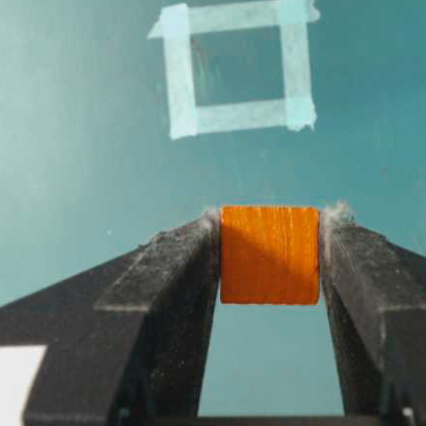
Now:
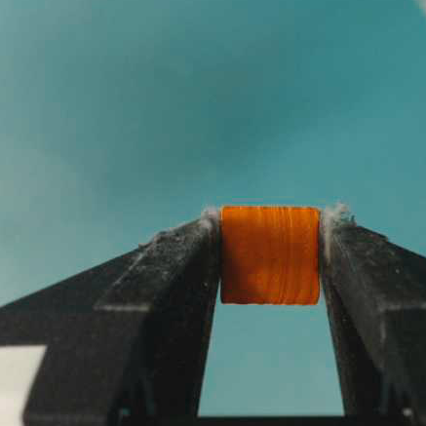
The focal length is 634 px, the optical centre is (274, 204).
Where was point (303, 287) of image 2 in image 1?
moved
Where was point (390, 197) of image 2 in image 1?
out of view
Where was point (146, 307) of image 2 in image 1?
on the gripper
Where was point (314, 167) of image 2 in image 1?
out of view
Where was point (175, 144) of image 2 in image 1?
out of view
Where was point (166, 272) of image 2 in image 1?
on the gripper
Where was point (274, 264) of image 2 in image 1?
moved
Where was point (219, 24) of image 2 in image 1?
out of view
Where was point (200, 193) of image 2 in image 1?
out of view
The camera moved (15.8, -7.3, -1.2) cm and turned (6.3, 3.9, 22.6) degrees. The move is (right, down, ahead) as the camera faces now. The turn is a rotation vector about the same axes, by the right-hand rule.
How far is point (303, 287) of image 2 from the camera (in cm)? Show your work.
Match in image 1: it moved, so can't triangulate
Depth by eye ≈ 14.0 cm
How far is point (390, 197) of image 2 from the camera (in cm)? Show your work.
Match in image 1: out of view, so can't triangulate
Depth by eye ≈ 30.5 cm
